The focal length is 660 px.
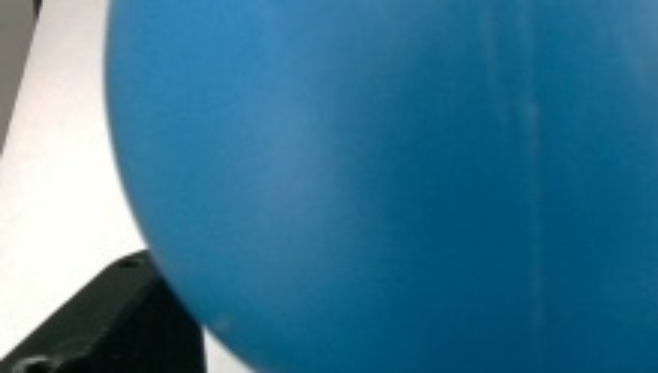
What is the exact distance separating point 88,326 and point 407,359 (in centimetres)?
4.2

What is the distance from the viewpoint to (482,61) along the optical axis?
0.140 ft

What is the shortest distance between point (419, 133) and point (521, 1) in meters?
0.011

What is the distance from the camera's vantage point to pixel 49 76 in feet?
1.084

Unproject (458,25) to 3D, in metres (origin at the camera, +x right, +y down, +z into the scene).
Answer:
(0.008, -0.010, 0.043)

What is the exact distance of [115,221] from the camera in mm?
261

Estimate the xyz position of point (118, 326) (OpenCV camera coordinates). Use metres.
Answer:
(-0.024, 0.016, 0.076)

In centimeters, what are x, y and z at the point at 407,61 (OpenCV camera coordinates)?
(0.5, -0.8, 4.3)

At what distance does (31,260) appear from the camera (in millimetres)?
253

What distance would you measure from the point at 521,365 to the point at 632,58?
0.076ft

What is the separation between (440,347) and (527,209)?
1.2 centimetres

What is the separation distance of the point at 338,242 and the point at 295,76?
12 mm

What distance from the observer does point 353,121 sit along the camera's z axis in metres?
0.045

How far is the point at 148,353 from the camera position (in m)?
0.083

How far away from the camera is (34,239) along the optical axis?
261mm

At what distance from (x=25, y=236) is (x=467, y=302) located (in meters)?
0.251

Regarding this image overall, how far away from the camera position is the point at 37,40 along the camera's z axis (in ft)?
1.155

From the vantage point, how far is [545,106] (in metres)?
0.043
